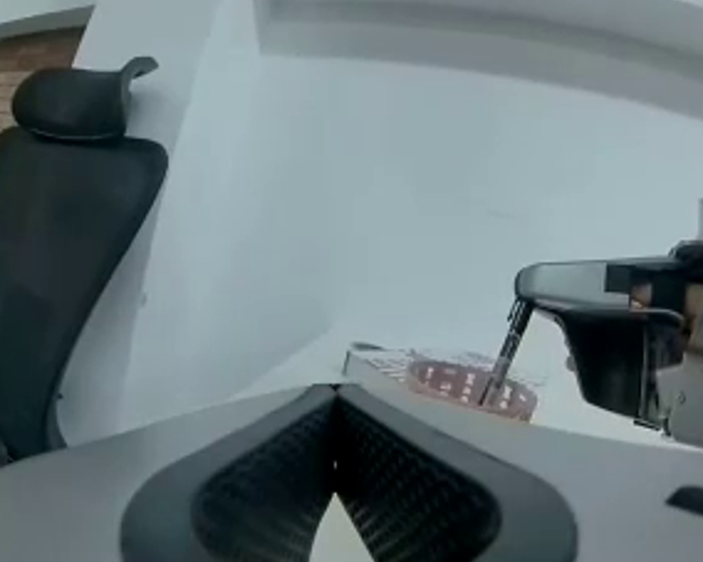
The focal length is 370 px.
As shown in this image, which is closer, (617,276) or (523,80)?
(617,276)

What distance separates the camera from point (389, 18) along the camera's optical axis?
27.24 inches

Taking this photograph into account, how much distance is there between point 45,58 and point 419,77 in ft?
4.295

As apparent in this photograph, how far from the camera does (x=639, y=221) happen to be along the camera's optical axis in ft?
2.078

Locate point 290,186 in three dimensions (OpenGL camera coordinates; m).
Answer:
(-0.129, 0.198, -0.768)

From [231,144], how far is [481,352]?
0.672 metres

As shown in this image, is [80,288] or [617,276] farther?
[80,288]

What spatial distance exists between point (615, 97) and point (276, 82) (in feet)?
2.438

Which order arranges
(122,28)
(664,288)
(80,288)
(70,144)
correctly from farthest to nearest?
1. (122,28)
2. (70,144)
3. (80,288)
4. (664,288)

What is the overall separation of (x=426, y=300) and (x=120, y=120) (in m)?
0.630

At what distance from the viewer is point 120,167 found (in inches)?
19.05

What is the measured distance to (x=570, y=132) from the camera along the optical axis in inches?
25.38

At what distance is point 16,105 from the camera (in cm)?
51.6

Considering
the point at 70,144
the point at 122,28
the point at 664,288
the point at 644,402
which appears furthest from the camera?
the point at 122,28

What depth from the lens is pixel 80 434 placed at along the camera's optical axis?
66.2cm

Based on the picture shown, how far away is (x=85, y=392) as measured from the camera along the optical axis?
2.140 ft

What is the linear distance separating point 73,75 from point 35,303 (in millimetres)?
420

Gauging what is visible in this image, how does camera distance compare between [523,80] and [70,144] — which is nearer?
[70,144]

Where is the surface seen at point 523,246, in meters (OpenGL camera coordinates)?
(0.330, 0.058, -0.686)

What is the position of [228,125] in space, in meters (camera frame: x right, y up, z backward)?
(-0.264, 0.328, -0.722)

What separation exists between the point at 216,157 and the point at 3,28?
1.190m

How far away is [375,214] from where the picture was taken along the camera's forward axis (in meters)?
0.737

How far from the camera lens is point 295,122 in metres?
0.755
